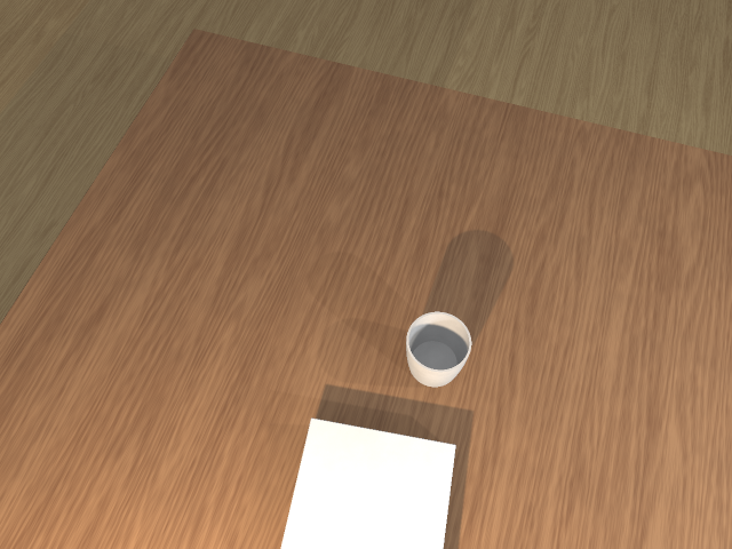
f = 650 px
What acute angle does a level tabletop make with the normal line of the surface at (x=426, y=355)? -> 90 degrees
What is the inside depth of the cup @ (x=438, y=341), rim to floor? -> 0.068 m
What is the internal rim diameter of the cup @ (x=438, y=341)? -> 0.069 m
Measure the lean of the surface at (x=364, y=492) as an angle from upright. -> 90 degrees
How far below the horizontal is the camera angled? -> 61 degrees
